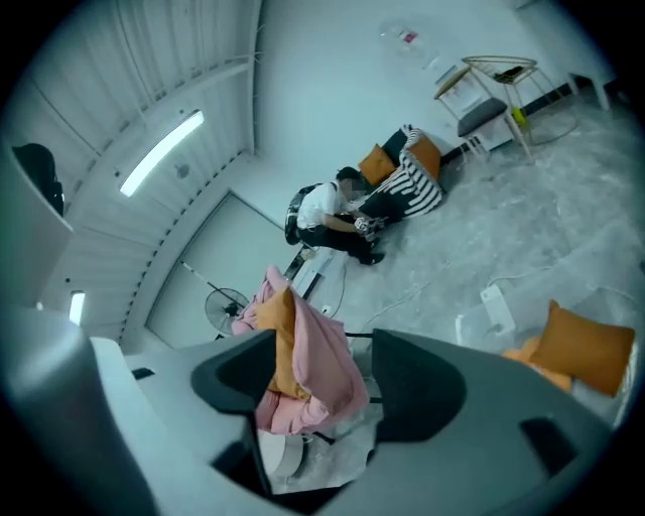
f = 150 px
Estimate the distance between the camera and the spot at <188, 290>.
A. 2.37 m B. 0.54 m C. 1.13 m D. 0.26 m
A. 2.37 m
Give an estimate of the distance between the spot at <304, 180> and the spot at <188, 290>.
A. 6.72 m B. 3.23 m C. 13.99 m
B. 3.23 m
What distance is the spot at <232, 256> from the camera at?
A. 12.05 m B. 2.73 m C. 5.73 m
B. 2.73 m
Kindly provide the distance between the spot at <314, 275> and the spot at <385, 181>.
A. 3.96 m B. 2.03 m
B. 2.03 m
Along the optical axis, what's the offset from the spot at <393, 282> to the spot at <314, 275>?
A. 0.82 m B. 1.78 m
B. 1.78 m
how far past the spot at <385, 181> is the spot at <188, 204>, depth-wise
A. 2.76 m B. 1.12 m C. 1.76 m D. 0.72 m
D. 0.72 m
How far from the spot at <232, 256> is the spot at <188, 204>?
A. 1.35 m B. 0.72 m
A. 1.35 m
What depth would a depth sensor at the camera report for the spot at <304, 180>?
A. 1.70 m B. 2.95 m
B. 2.95 m
